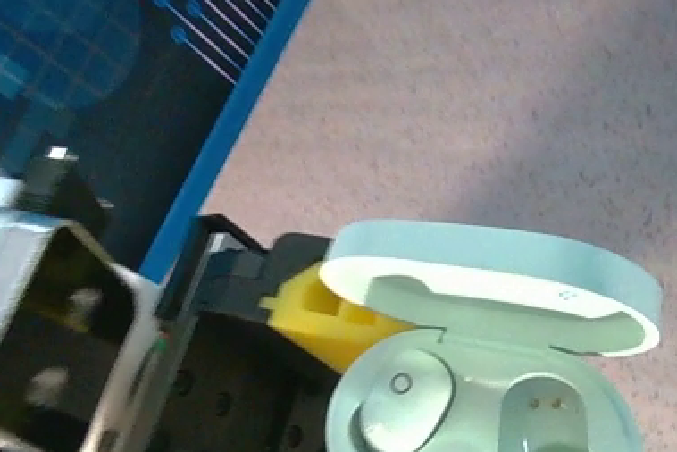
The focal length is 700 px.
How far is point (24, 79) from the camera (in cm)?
70.1
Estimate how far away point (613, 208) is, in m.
0.438
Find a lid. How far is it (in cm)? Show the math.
Position in the image: (493, 284)
Endpoints: (325, 262), (660, 306)
Size in pixels = √((660 − 325)² + (306 − 262)²) = 338 px
Real size ≈ 5.6 cm
Depth = focal length × real size ÷ size in pixels = 700 × 5.6 ÷ 338 = 11.6 cm
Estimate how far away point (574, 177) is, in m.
0.467
